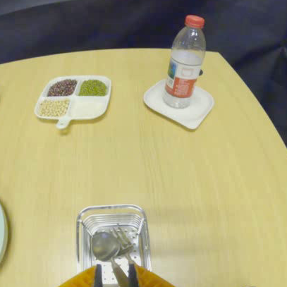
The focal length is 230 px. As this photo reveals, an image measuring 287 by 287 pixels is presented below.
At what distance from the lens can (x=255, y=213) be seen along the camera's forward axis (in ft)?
1.132

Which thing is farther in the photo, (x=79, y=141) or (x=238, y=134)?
(x=238, y=134)

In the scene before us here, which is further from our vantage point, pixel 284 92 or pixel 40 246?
pixel 284 92

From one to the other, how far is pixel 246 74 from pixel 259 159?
638mm

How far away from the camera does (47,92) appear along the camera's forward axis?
0.503 m

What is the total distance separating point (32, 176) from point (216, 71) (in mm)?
581

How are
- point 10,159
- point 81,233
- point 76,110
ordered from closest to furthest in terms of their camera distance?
point 81,233 < point 10,159 < point 76,110

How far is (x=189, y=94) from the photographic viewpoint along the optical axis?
0.454 metres

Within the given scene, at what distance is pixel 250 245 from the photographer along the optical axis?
303mm

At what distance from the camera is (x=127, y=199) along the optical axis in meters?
0.350

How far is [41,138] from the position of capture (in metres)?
0.426

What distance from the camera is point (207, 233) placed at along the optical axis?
316 mm

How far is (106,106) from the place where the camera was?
46.8 cm

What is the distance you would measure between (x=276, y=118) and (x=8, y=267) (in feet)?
3.605

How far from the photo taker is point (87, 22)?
26.95 inches

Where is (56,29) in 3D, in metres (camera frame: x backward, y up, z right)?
(-0.681, 0.484, -0.294)

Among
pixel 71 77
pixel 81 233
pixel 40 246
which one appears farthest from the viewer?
pixel 71 77

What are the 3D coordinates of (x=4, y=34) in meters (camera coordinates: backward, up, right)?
(-0.634, 0.492, -0.496)

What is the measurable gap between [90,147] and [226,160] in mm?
259

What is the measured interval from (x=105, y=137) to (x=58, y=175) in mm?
122

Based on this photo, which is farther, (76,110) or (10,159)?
(76,110)

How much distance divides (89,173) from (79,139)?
0.088 metres

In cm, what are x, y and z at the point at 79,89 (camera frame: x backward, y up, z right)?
(-50.9, 14.8, -14.7)
